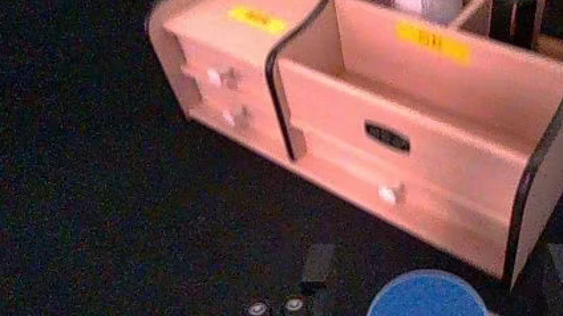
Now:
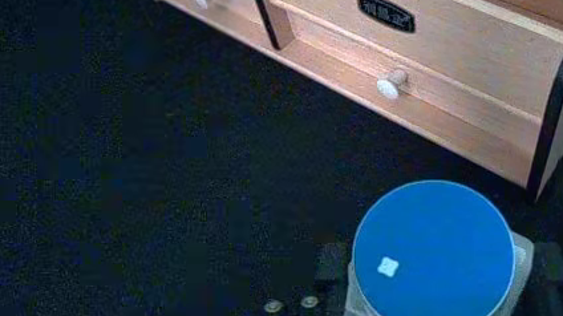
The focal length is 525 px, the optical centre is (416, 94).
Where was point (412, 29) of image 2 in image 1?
[408, 150]
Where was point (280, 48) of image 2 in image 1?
[296, 160]
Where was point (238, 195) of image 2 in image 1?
[262, 288]
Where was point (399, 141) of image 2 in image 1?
[396, 239]
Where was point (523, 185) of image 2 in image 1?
[499, 274]
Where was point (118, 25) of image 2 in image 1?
[155, 139]
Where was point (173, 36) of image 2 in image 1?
[203, 149]
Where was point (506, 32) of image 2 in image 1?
[480, 155]
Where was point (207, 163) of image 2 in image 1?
[235, 260]
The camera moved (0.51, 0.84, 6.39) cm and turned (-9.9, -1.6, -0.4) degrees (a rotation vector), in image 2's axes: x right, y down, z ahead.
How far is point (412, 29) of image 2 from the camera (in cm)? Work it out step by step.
Same point in image 1: (408, 150)
Lens distortion: small
Corrected for the turn = (408, 150) rotated by (9.9, 1.6, 0.4) degrees = (423, 59)
Disparity in y = 59 − 29 = 30 px
Pixels from centre = 59 − 94 = -35 px
Depth = (focal length × move down − pixels from centre × move ahead) ÷ disparity = (525 × 0.84 − (-35) × 6.39) ÷ 30 = (441 − (-223.65)) ÷ 30 = 664.65 ÷ 30 = 22.2 cm
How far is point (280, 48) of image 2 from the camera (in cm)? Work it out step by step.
Same point in image 1: (296, 160)
Lens distortion: small
Corrected for the turn = (296, 160) rotated by (9.9, 1.6, 0.4) degrees = (312, 68)
Disparity in x = 312 − 280 = 32 px
Pixels from centre = 312 − 416 = -104 px
Depth = (focal length × move right − pixels from centre × move ahead) ÷ disparity = (525 × 0.51 − (-104) × 6.39) ÷ 32 = (267.75 − (-664.56)) ÷ 32 = 932.31 ÷ 32 = 29.1 cm
